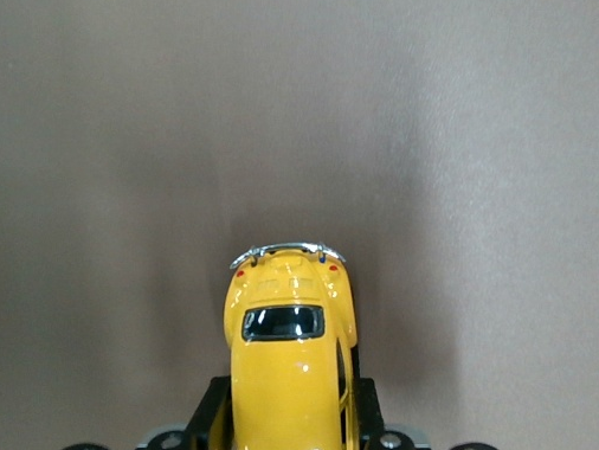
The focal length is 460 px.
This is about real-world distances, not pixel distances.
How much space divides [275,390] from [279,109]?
0.314ft

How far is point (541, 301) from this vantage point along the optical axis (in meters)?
0.157

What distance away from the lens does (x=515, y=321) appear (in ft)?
0.521

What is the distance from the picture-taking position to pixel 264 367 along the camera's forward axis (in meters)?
0.143

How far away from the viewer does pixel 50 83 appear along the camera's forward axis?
0.585 feet

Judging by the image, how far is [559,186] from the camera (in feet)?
0.502

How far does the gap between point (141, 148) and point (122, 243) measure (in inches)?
1.46

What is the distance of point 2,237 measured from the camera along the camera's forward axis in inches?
7.34

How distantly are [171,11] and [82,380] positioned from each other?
0.482 feet

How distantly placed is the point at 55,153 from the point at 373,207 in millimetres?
123

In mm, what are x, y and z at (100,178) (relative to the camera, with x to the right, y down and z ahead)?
(-76, -18, 178)

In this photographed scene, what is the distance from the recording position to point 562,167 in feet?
0.500

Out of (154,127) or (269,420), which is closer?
(269,420)

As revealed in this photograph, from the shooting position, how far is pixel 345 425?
0.149m

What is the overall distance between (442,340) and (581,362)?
4.9 cm

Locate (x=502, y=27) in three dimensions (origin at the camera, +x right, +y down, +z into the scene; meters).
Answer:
(0.069, -0.067, 0.152)

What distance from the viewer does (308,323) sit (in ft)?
0.472

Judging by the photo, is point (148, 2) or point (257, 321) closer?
point (257, 321)

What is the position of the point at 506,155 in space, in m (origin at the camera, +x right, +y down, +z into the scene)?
(0.072, -0.024, 0.155)

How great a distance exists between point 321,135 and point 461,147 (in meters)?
0.049
